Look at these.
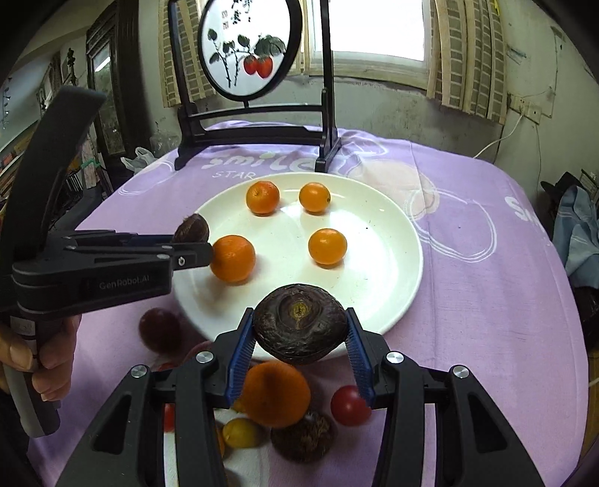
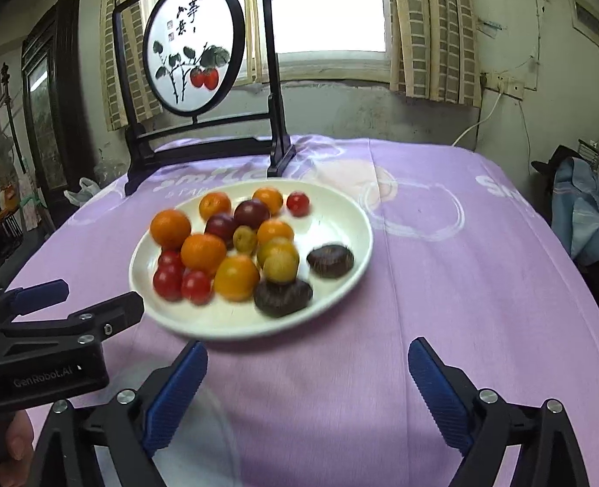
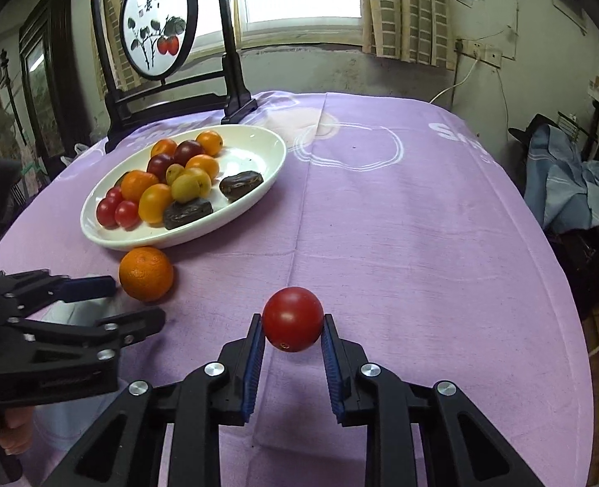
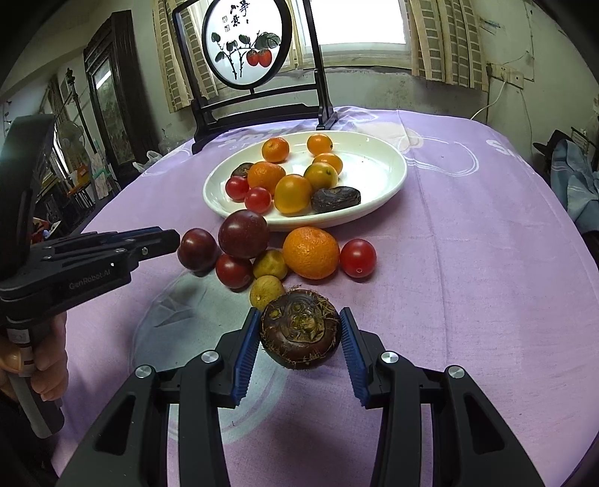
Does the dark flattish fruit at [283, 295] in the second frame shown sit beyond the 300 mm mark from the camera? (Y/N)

N.

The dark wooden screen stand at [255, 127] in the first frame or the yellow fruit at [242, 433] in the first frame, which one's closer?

The yellow fruit.

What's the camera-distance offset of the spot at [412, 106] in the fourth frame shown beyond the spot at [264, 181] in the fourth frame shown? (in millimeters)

About 563 mm.

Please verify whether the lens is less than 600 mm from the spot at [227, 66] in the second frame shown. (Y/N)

Y.

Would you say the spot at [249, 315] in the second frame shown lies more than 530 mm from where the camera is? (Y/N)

N.

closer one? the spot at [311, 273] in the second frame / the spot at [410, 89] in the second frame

The spot at [311, 273] in the second frame.

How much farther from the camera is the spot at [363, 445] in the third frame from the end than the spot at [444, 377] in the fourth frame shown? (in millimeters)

67 mm.

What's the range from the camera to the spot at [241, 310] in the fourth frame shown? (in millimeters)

About 175 mm.

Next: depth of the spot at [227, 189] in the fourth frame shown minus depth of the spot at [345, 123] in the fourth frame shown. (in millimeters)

About -187 mm.

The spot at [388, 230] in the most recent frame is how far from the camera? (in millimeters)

About 210 mm.

